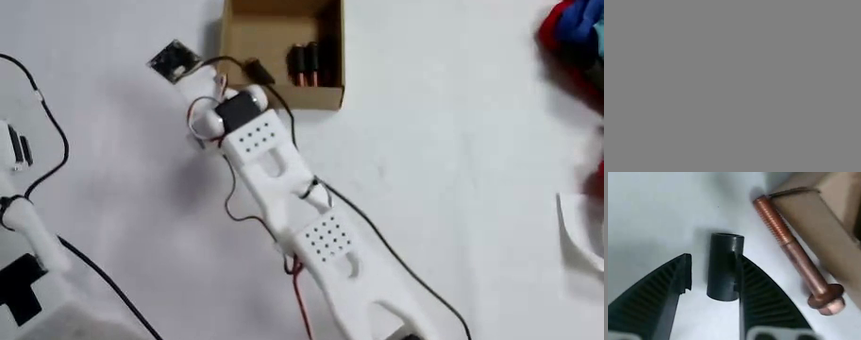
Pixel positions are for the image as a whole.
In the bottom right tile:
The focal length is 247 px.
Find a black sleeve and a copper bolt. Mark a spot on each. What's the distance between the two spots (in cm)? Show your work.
Black sleeve: at (724, 266), depth ~ 12.7 cm
Copper bolt: at (794, 252), depth ~ 13.4 cm
Gap across the image ~ 3.9 cm
Depth gap = 13.4 - 12.7 = 0.7 cm
Straight-line distance = sqrt(gap across the image**2 + depth gap**2) = sqrt(3.9**2 + 0.7**2) = 4.0 cm
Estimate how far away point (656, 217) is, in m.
0.137
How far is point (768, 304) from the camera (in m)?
0.093
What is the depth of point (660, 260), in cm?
13.8
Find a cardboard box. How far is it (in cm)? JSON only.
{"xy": [833, 228], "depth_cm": 10.4}
